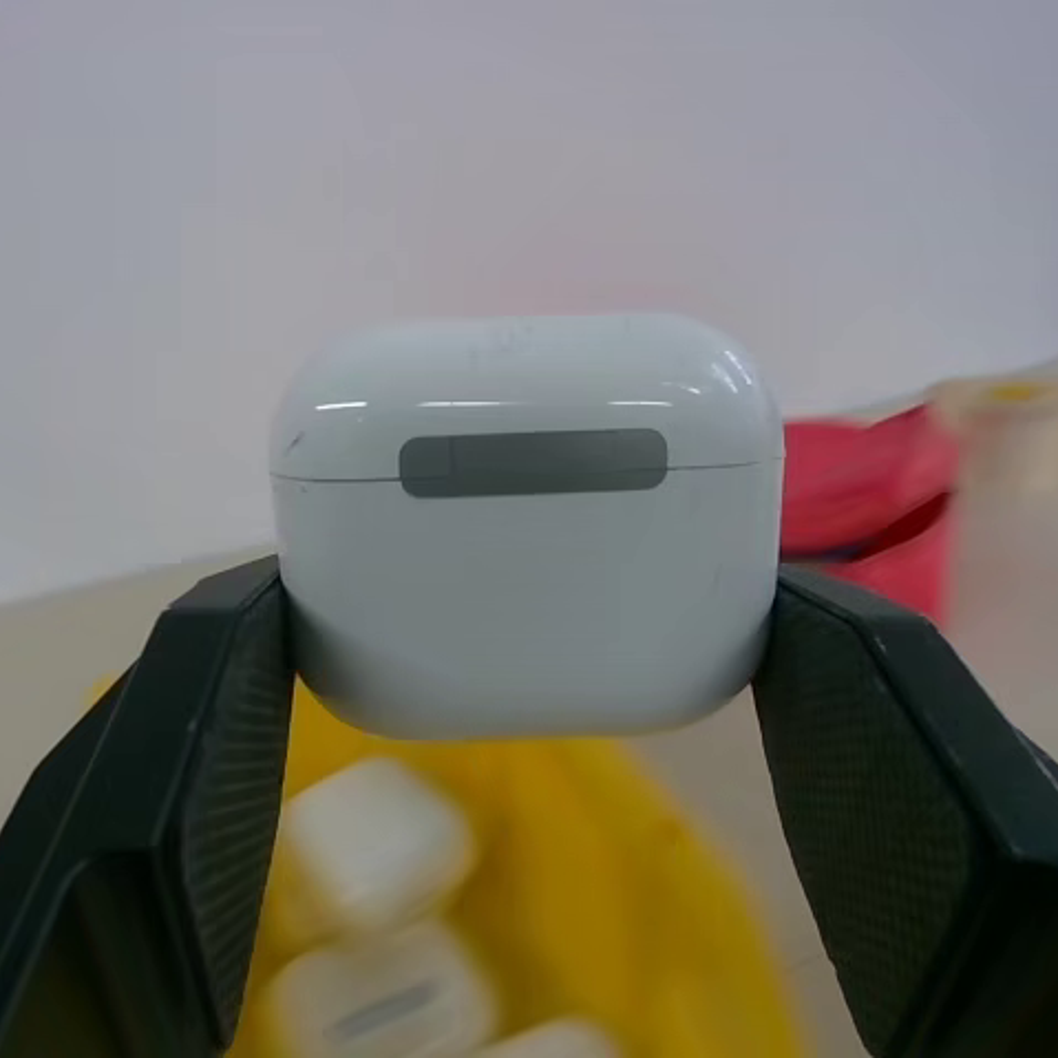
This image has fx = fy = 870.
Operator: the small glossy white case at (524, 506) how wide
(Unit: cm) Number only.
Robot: 4.9
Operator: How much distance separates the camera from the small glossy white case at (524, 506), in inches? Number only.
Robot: 3.3
